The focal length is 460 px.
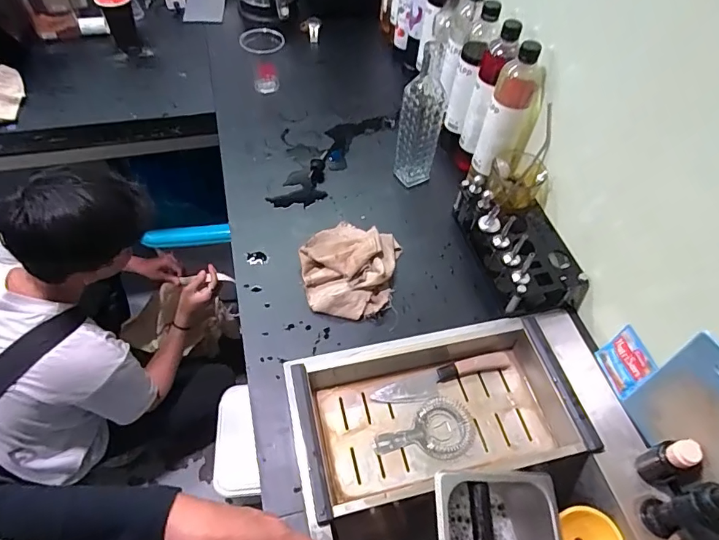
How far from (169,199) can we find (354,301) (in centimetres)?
89.7

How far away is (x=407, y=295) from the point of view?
74.4cm

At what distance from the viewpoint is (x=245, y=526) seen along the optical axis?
382 millimetres

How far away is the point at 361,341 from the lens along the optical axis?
2.269 feet

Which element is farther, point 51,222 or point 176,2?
point 176,2

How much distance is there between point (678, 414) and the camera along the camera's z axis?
542mm

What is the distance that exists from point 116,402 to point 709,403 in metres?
1.077

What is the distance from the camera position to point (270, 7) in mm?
1174

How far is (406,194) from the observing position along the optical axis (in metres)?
0.893

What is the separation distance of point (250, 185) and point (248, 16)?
2.028 ft

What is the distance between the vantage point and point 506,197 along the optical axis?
0.798 m

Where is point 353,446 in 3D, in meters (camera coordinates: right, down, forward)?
(-0.008, 0.246, 0.646)

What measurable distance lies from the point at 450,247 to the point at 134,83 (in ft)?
2.533

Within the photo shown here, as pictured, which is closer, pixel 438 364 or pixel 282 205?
pixel 438 364

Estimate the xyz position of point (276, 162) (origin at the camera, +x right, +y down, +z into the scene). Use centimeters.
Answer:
(-16.4, -21.3, 91.5)

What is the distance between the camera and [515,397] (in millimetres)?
697

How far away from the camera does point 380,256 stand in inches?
29.38

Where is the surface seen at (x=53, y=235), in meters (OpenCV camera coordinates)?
(-0.512, -0.057, 0.776)

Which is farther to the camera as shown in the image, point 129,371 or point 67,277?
point 129,371

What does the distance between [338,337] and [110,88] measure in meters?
0.777

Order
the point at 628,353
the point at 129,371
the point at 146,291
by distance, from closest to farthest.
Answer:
the point at 628,353 → the point at 129,371 → the point at 146,291

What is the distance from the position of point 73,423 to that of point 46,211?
0.519m

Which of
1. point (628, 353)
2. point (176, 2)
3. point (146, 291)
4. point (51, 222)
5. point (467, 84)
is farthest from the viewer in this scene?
point (146, 291)
